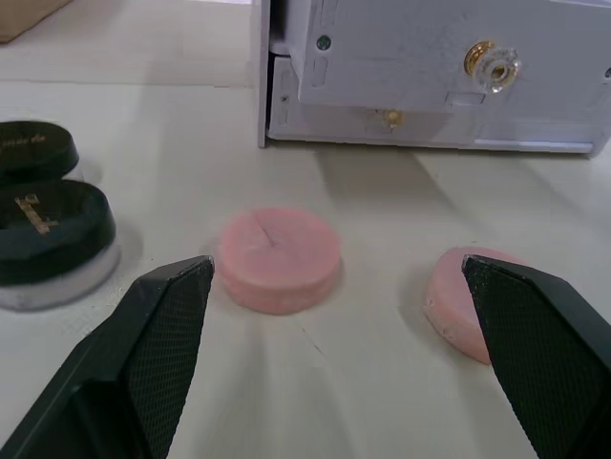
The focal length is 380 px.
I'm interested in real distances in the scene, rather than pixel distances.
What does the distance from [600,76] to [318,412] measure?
26.8 cm

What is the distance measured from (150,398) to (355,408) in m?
0.080

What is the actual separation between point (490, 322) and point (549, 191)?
202mm

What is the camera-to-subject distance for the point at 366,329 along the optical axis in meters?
0.148

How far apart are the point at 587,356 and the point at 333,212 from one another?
5.93 inches

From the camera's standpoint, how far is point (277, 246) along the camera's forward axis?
169 millimetres

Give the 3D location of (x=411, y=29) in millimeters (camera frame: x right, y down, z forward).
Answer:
(44, -80, 152)

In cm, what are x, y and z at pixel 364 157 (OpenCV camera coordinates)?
(4.2, -4.7, 25.8)

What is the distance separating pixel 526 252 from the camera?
0.193m

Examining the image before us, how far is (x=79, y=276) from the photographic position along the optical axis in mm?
146

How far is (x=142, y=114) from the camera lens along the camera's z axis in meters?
0.280

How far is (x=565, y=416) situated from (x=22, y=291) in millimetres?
169

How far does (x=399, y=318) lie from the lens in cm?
15.4

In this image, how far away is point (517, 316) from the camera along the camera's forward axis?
0.078 metres

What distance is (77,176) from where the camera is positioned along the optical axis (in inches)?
7.93

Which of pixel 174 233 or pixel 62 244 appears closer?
pixel 62 244

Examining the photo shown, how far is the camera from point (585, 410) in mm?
60

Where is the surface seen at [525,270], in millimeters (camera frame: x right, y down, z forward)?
(49, 10, 82)

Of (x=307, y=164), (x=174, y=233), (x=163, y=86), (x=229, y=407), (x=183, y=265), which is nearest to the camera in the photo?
(x=183, y=265)

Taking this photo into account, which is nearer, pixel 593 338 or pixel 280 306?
pixel 593 338

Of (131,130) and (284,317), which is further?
(131,130)

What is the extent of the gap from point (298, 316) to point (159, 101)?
23.0 cm

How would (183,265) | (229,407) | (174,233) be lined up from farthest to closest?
1. (174,233)
2. (229,407)
3. (183,265)
